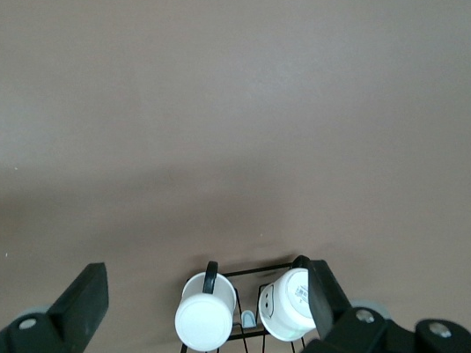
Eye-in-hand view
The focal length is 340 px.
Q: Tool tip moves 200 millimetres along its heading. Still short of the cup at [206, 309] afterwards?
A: yes
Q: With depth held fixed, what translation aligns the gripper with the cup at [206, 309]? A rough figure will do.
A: left by 23 millimetres, down by 228 millimetres
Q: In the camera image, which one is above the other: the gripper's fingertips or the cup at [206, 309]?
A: the gripper's fingertips
